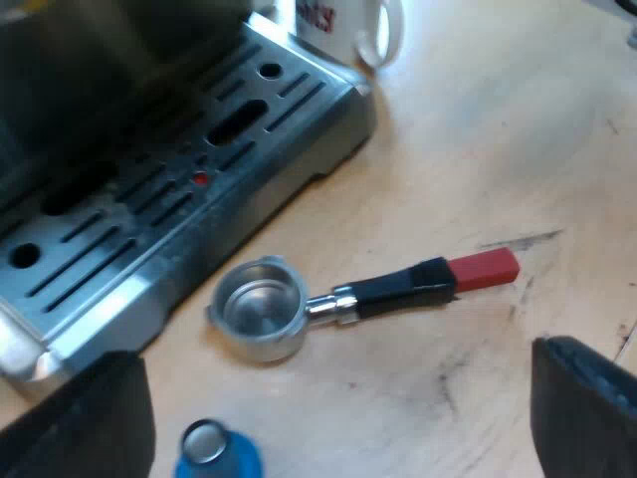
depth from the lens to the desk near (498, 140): 51.2 cm
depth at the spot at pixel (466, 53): 57.1 cm
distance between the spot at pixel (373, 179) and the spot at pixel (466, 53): 18.3 cm
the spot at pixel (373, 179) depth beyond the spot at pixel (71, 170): 8.5 cm
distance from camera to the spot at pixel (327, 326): 40.8 cm
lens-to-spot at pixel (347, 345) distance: 40.2 cm
